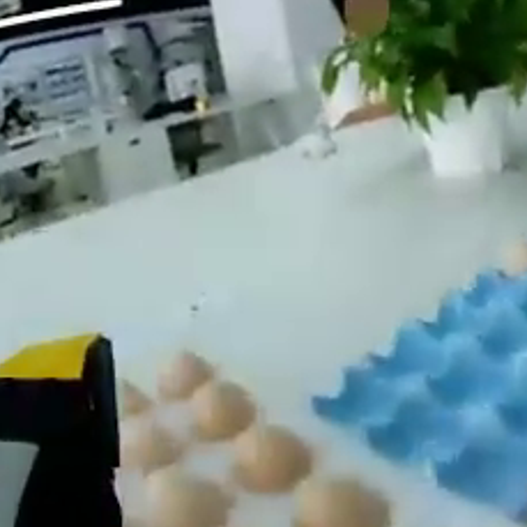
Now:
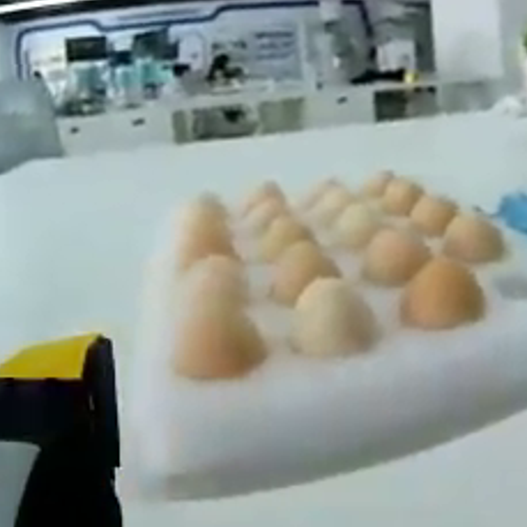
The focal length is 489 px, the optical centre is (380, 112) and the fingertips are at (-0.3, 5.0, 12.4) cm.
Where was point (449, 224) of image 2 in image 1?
[297, 487]
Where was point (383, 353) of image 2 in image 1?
out of view
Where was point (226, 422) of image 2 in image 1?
out of view
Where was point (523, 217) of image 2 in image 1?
[381, 402]
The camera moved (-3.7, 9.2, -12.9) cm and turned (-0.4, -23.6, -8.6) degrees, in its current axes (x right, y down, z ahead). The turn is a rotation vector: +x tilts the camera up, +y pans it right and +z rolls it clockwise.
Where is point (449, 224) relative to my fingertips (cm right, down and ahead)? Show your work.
Match in image 1: (297, 487)
Lens distortion: too large to triangulate
Estimated depth ≈ 29.7 cm
Right of the camera ≈ 4.3 cm
Down from the camera ≈ 7.0 cm
Offset = (right, down, depth) − fingertips = (4.3, 7.0, 29.7) − (-0.3, 5.0, 12.4) = (4.6, 2.0, 17.3) cm
Between the fingers? no
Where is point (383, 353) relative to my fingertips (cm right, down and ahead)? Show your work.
Match in image 1: out of view, so can't triangulate
Estimated depth ≈ 19.1 cm
Right of the camera ≈ 0.1 cm
Down from the camera ≈ 10.3 cm
Offset = (right, down, depth) − fingertips = (0.1, 10.3, 19.1) − (-0.3, 5.0, 12.4) = (0.4, 5.3, 6.7) cm
Between the fingers? no
